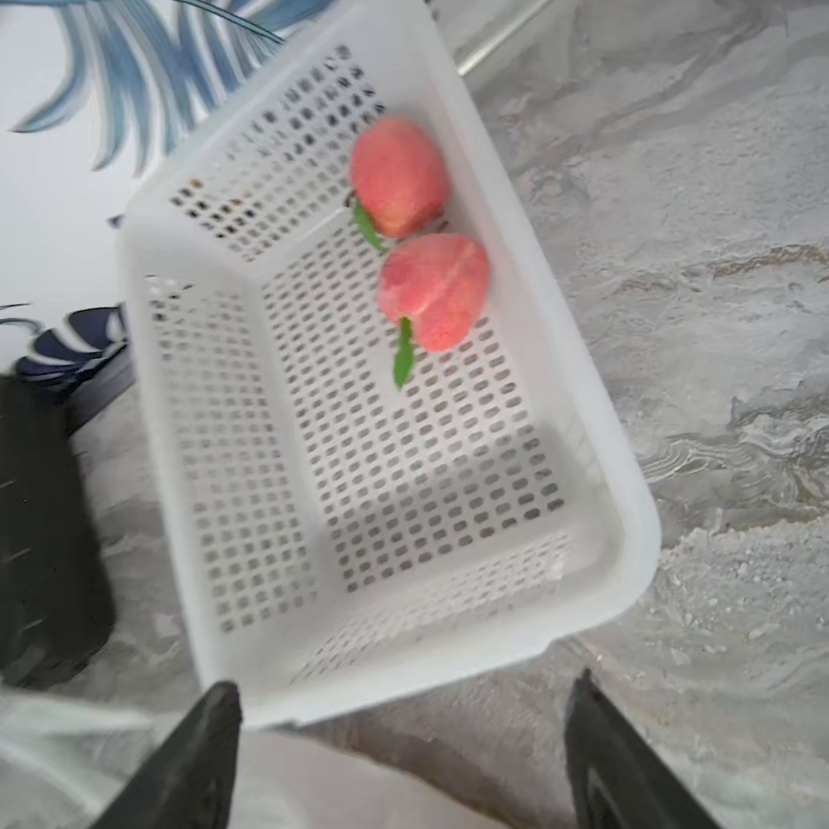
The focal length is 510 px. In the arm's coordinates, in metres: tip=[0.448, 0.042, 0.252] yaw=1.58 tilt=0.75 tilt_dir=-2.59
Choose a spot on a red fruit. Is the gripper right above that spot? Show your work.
Red fruit: at (400, 175)
Going straight down, the gripper lands at: (549, 598)
Gap right in the picture ≈ -0.094 m
Gap up in the picture ≈ 0.238 m
Picture right, in the arm's axes = (cos(yaw), sin(yaw)) = (cos(1.58), sin(1.58)) = (-0.009, 1.000)
Picture up, in the arm's axes = (-sin(yaw), cos(yaw)) = (-1.000, -0.009)
Move = gap right * picture right + gap up * picture up = -0.094 * (-0.009, 1.000) + 0.238 * (-1.000, -0.009) = (-0.237, -0.096) m
New position = tip + move = (0.448, 0.042) + (-0.237, -0.096) = (0.211, -0.054) m
Length of the move = sqrt((-0.237)^2 + (-0.096)^2) = 0.256 m
Lined up (within 0.02 m)? 0.256 >= 0.02, so no
